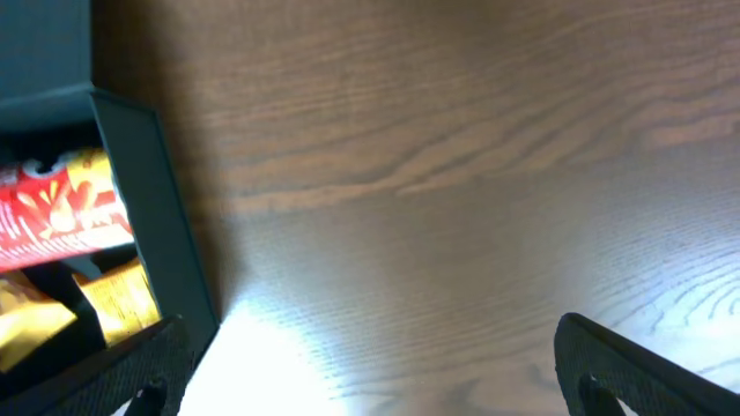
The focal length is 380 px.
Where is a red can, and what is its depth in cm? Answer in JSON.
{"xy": [63, 209], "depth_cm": 21.9}
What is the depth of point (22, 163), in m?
0.231
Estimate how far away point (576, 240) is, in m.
0.345
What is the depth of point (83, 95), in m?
0.205
